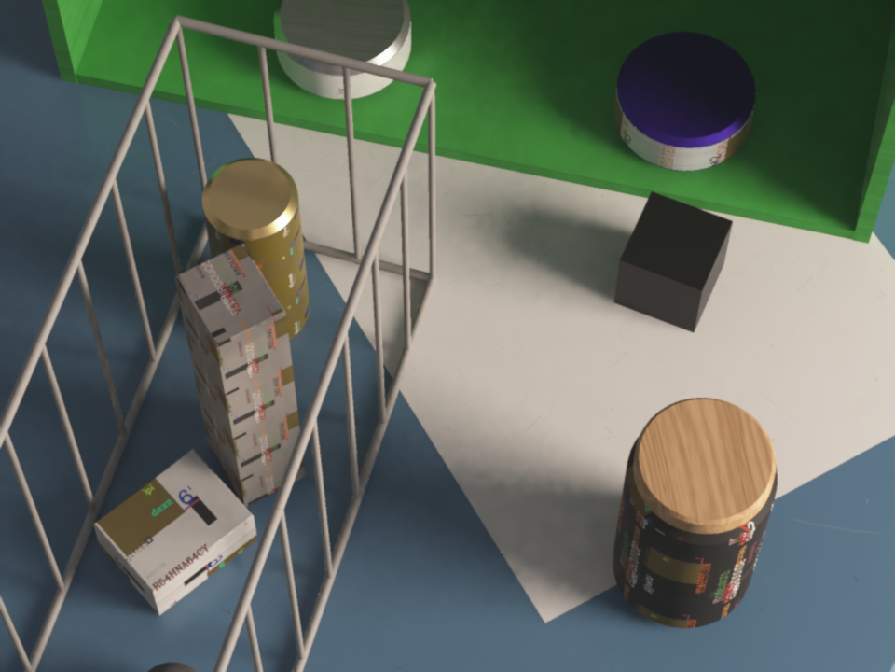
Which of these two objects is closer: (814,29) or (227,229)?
(227,229)

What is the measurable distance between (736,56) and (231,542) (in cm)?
43.3

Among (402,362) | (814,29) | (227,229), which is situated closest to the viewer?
(227,229)

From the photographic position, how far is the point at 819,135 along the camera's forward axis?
1481mm

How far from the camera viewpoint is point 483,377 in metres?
1.413

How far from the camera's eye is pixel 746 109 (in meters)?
1.450

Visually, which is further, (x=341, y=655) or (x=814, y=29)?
(x=814, y=29)

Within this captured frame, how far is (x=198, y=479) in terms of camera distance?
1344 mm

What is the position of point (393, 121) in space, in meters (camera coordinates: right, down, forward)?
(-0.033, -0.133, 1.486)

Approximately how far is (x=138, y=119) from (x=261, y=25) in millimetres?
291

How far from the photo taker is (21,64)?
151.8 cm

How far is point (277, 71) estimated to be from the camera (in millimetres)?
1503

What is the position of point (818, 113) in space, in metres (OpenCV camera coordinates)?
(0.231, -0.138, 1.489)

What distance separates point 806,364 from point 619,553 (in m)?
0.188

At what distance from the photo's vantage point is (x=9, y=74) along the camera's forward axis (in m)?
1.514

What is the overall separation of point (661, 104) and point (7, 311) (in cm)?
41.3

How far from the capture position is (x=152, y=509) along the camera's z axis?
133.5 cm
